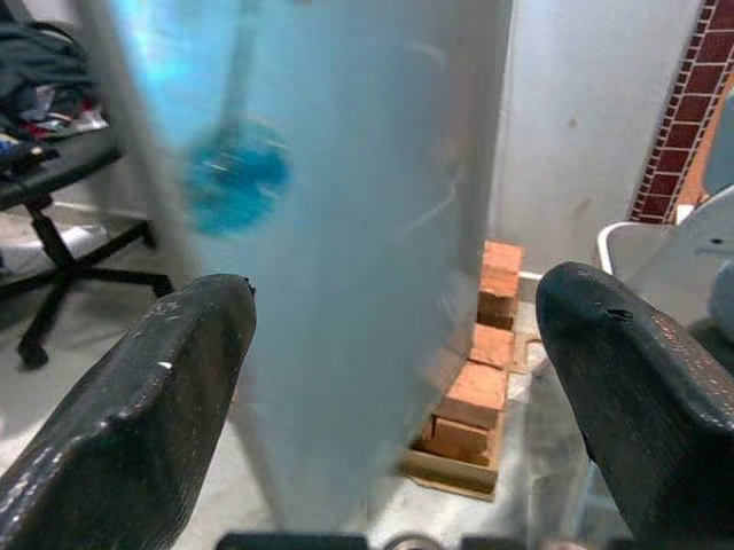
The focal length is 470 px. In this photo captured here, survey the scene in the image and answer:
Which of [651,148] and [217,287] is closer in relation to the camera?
[217,287]

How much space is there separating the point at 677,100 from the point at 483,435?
70.9cm

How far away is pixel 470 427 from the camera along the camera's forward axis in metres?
0.815

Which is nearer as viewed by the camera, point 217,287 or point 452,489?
point 217,287

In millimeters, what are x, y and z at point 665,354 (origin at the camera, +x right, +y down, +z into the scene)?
(42, 11, 66)

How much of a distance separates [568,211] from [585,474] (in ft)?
1.986

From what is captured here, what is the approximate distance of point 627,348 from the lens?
0.072m

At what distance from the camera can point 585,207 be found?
1.034m

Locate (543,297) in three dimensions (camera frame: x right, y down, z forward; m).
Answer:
(0.037, 0.005, 0.101)

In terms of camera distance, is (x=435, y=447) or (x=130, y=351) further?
(x=435, y=447)

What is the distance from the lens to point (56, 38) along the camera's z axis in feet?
3.584

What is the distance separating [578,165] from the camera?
98.3cm

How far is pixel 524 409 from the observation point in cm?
96.8

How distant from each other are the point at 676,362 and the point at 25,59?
51.79 inches

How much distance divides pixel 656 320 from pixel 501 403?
2.481ft

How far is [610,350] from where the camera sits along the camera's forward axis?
75 millimetres

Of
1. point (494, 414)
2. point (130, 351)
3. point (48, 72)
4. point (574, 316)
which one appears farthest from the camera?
point (48, 72)

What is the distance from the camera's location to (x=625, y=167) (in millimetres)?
958

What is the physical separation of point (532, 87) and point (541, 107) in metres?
0.044

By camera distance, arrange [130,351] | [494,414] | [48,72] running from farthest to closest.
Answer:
[48,72]
[494,414]
[130,351]

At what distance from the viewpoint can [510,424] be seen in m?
0.941

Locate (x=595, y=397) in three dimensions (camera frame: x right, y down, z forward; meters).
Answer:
(0.038, 0.021, 0.079)

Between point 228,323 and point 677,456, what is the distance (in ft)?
0.237
